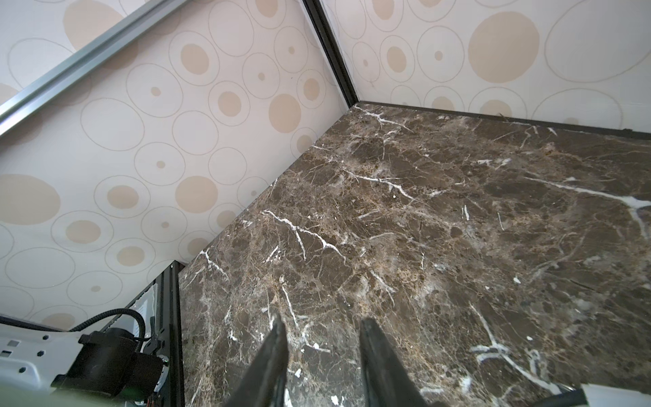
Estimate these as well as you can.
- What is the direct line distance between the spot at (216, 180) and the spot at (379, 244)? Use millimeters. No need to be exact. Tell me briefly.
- Around 503 mm, point to point.
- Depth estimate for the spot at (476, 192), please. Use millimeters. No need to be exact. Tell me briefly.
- Roughly 350 mm.
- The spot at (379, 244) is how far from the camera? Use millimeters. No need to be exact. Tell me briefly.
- Somewhere near 377 mm.
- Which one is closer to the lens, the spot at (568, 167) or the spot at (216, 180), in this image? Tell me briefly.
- The closer one is the spot at (568, 167).
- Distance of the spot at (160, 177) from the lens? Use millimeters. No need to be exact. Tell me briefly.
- Roughly 581 mm from the viewpoint.
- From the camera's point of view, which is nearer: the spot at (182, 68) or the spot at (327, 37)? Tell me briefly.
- The spot at (182, 68) is closer.
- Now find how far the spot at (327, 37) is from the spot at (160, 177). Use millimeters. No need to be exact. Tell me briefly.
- 576 mm or so.
